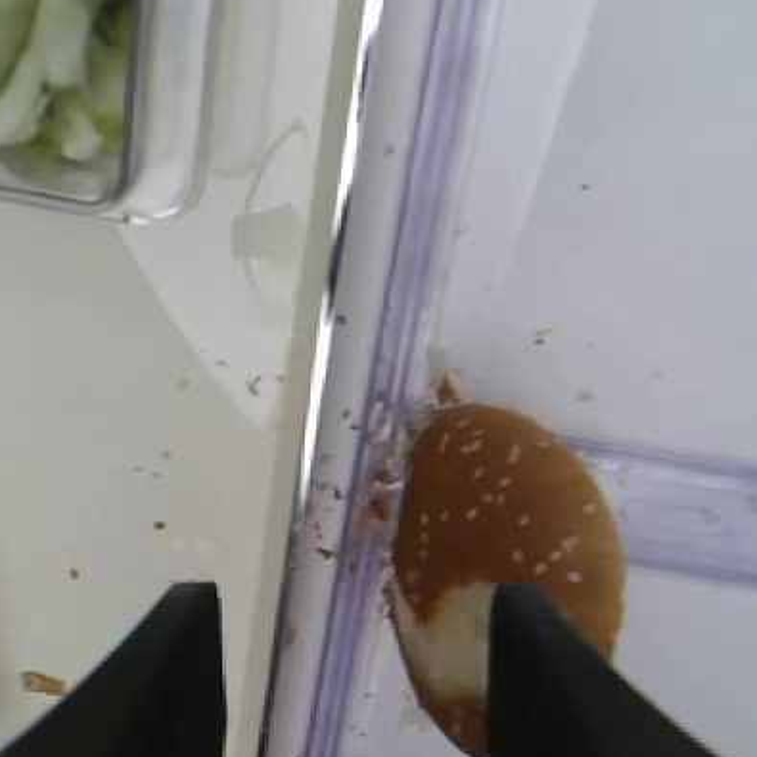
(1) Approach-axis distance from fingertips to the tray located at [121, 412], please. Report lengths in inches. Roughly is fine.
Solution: 5 in
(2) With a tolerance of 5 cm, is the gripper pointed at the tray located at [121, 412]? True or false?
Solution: false
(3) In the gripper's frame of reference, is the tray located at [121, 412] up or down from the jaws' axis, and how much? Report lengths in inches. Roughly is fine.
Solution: down 1 in
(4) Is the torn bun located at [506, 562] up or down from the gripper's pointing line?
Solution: down
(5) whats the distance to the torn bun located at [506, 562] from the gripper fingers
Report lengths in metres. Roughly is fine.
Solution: 0.08 m
